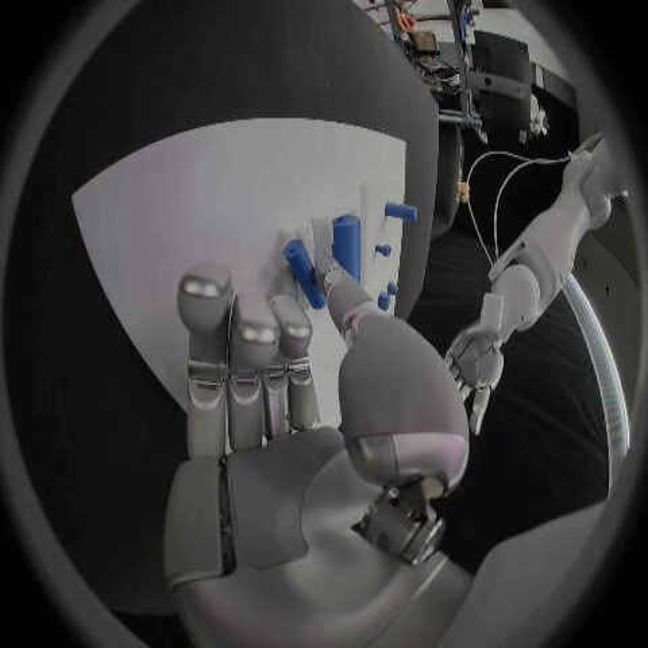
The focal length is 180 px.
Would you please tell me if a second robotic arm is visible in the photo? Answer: Yes, another robotic arm is visible on the right side.
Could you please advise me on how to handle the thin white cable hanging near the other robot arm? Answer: Please keep the moving arms clear of it so that it doesn't get snagged or pulled.
Looking at this photo, what's the depth of the surface at (161,353)? Answer: approximately 8.1 centimeters
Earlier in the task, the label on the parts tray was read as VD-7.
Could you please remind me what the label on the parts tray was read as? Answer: It was VD-7.
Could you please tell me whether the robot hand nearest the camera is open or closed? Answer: It looks mostly open.
